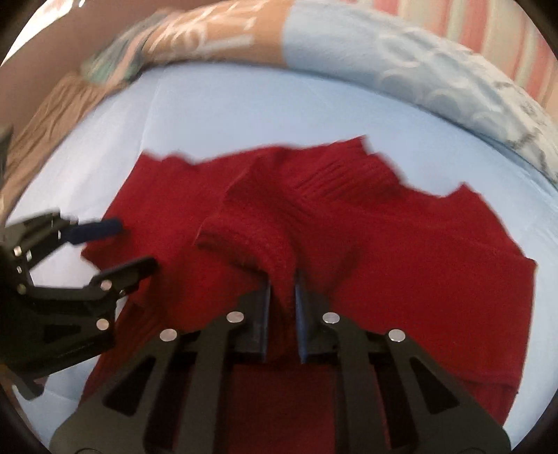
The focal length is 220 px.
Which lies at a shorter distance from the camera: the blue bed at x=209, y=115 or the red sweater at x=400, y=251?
red sweater

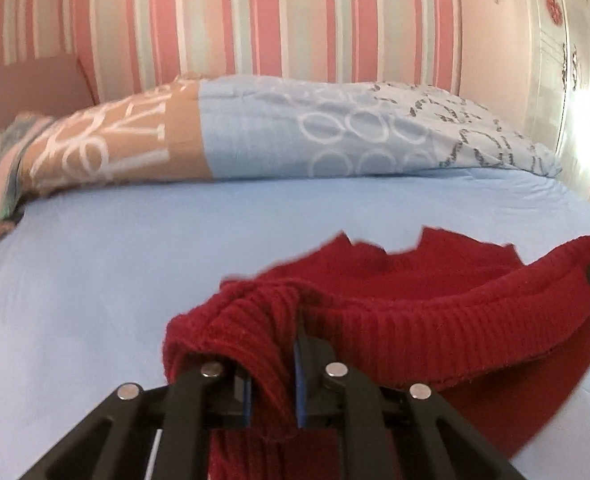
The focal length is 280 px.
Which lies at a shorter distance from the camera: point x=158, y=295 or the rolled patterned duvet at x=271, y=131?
point x=158, y=295

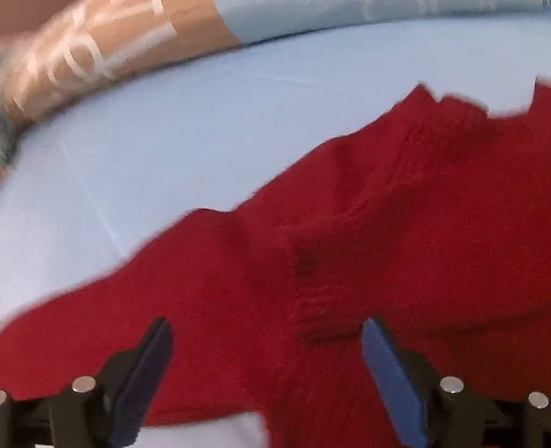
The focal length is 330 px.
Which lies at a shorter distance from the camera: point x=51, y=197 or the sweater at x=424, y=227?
sweater at x=424, y=227

